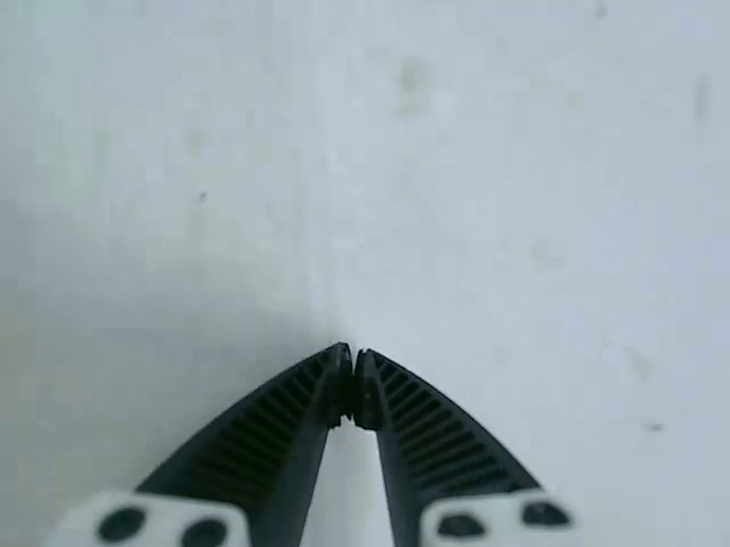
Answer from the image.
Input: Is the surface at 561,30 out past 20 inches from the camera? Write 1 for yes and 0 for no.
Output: 0
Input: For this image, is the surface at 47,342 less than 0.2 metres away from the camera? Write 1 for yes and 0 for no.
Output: 1
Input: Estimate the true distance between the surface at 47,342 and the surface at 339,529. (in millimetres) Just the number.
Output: 100
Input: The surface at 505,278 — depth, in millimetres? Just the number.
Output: 169
